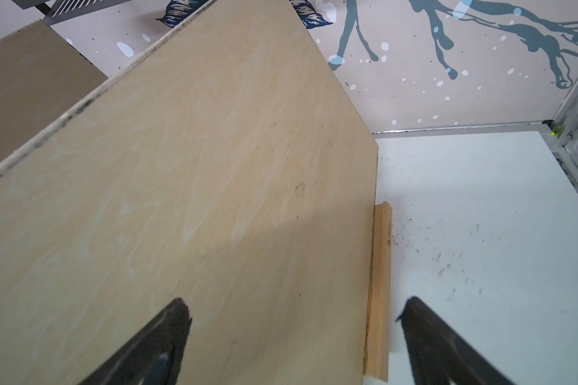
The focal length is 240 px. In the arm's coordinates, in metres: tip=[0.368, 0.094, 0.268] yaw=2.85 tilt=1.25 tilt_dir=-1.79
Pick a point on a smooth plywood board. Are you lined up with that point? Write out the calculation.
Smooth plywood board: at (198, 191)
Spot straight below the gripper: (338, 369)
Error right in the picture ≈ -0.060 m
Error up in the picture ≈ 0.063 m
Picture right, in the arm's axes = (cos(yaw), sin(yaw)) = (cos(2.85), sin(2.85)) = (-0.958, 0.287)
Picture up, in the arm's axes = (-sin(yaw), cos(yaw)) = (-0.287, -0.958)
Move = error right × picture right + error up × picture up = -0.060 × (-0.958, 0.287) + 0.063 × (-0.287, -0.958) = (0.039, -0.078) m
New position = tip + move = (0.368, 0.094) + (0.039, -0.078) = (0.407, 0.016) m
Distance to move = √(0.039² + (-0.078)²) = 0.087 m
Lined up (within 0.02 m)? 0.087 ≥ 0.02, so no
